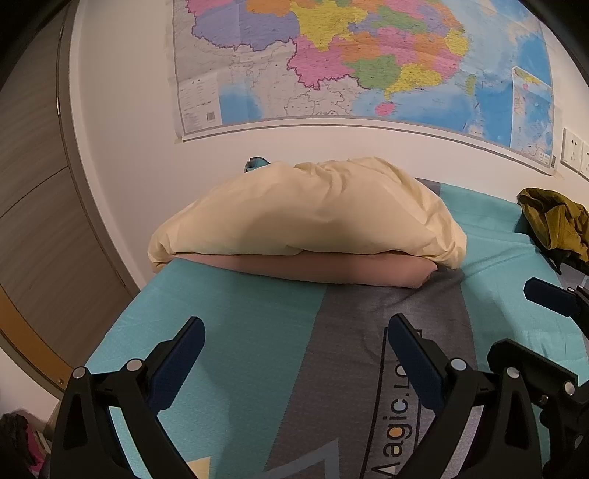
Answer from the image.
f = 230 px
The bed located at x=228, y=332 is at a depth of 20 cm.
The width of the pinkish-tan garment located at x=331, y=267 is 3 cm.
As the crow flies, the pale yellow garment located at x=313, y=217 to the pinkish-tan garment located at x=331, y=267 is 5 cm.
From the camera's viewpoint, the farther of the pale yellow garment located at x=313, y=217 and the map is the map.
